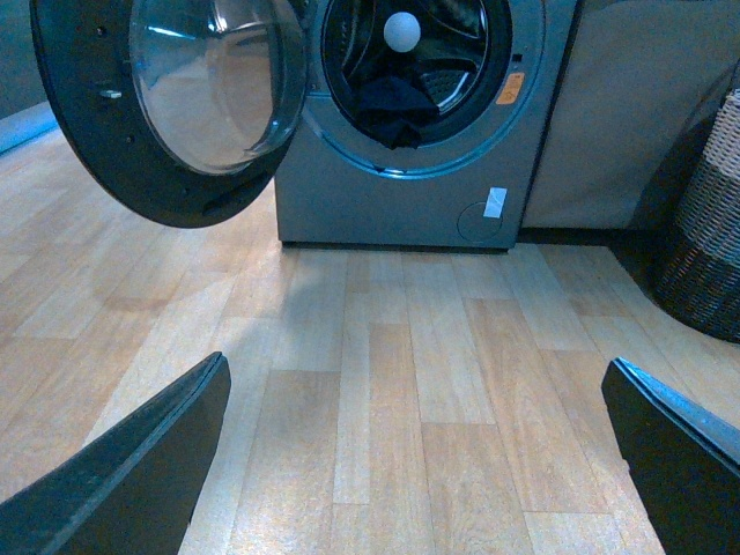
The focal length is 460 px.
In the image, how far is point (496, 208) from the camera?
112.1 centimetres

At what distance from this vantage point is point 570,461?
737 millimetres

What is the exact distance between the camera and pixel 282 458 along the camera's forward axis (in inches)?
28.15

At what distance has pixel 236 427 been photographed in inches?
29.88

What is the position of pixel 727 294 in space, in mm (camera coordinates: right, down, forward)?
(750, 21, 957)

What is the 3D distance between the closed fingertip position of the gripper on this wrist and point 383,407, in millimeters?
739

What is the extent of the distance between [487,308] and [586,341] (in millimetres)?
219

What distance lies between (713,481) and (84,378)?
37.46 inches

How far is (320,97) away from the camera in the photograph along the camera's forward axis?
3.193 feet

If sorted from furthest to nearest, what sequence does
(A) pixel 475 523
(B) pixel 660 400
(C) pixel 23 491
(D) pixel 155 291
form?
1. (D) pixel 155 291
2. (A) pixel 475 523
3. (B) pixel 660 400
4. (C) pixel 23 491

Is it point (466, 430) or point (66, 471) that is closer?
point (66, 471)

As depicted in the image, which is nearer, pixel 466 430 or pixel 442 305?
pixel 466 430

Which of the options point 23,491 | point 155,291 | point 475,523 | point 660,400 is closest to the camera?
point 23,491

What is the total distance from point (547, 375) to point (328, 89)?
0.733 meters

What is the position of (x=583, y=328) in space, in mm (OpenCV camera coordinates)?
(471, 99, 1013)

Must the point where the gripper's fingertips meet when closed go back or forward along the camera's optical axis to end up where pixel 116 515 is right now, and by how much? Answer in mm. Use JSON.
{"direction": "back", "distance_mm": 38}

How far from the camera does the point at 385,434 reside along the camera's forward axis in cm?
76.7

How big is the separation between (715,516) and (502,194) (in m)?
1.085

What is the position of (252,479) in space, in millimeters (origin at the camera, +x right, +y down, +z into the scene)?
(-174, 290, 684)

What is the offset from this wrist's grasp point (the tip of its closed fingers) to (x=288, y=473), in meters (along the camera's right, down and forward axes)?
(-0.133, 0.267, 0.593)

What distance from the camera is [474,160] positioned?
41.29 inches

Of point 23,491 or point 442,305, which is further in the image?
point 442,305

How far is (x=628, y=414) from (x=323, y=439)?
0.708 meters

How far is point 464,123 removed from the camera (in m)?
1.012

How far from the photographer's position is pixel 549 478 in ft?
2.331

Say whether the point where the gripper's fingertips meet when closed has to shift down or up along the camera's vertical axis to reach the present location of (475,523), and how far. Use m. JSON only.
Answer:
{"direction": "down", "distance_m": 0.317}

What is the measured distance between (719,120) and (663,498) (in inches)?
44.66
